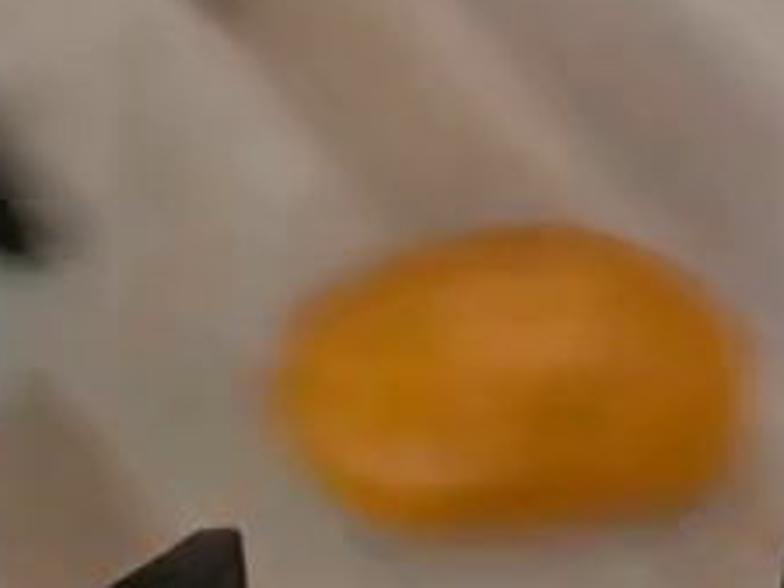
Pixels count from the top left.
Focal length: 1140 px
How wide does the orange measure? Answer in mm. 54
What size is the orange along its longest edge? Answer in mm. 83
